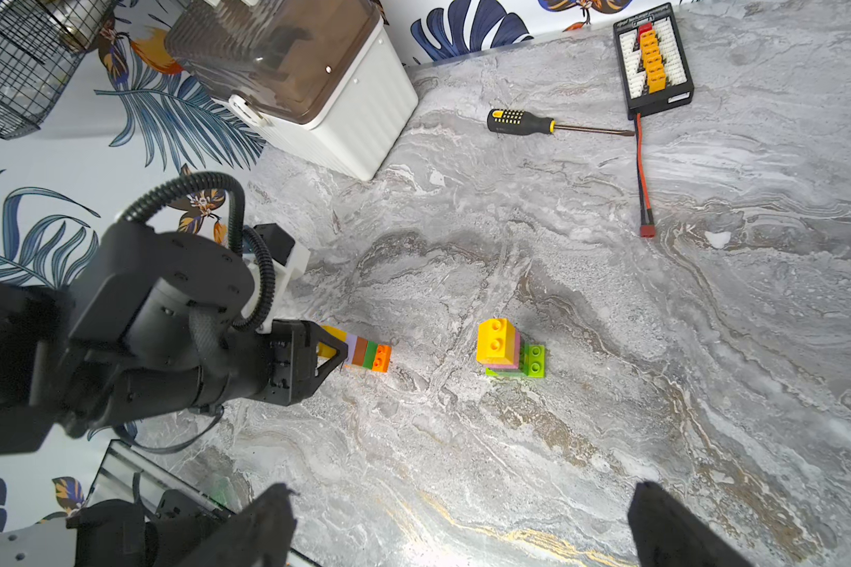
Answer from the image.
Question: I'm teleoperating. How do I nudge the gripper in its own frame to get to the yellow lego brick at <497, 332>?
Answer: Right by 2.4cm / down by 6.4cm / forward by 19.5cm.

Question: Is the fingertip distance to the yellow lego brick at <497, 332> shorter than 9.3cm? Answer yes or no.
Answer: No.

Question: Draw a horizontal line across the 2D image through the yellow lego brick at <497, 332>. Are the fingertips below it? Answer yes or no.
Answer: Yes.

